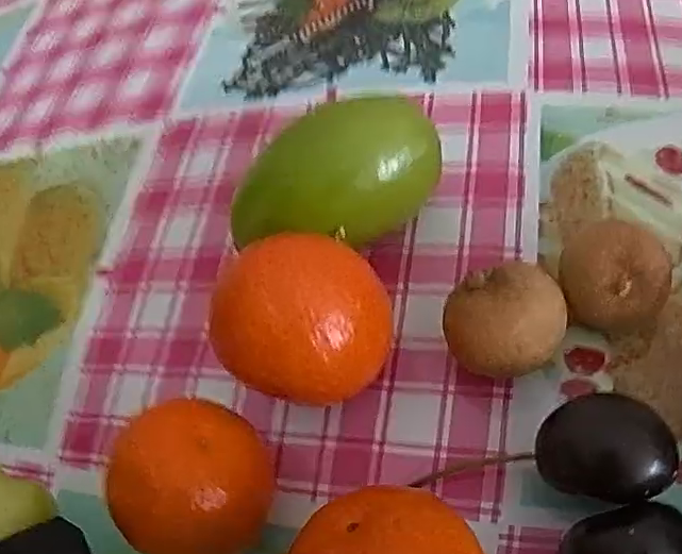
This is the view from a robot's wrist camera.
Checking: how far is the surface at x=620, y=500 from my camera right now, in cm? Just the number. 10.8
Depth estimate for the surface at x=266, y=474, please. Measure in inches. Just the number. 5.2
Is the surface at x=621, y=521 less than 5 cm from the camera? no
